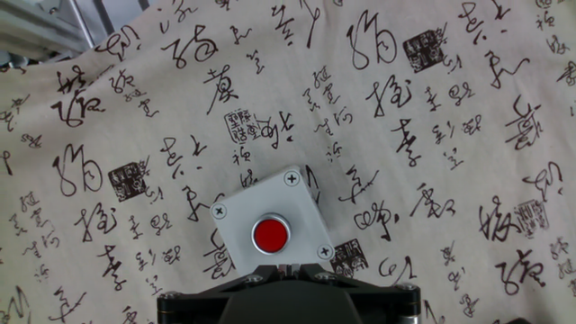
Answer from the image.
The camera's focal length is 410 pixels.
Prompt: Work out how far pixel (369, 258) is from pixel (332, 161). (in millimeters)
Response: 97mm.

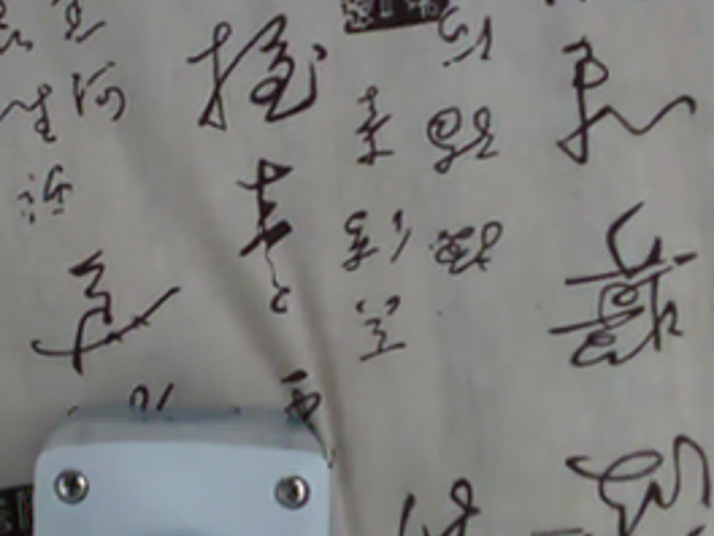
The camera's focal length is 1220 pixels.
Prompt: Work out how far pixel (28, 39) is from pixel (412, 201). (in millimeters)
Response: 121mm.

